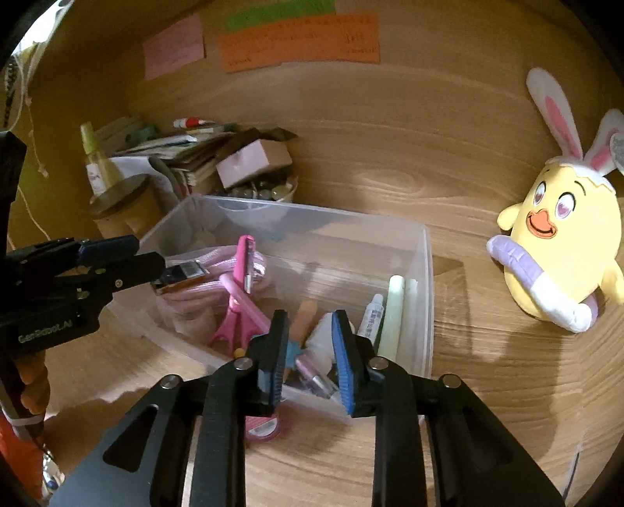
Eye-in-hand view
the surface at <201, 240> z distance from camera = 28 centimetres
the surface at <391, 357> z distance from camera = 17 centimetres
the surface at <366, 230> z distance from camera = 21 centimetres
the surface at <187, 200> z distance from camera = 24 centimetres
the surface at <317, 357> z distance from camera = 15 centimetres
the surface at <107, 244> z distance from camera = 10 centimetres
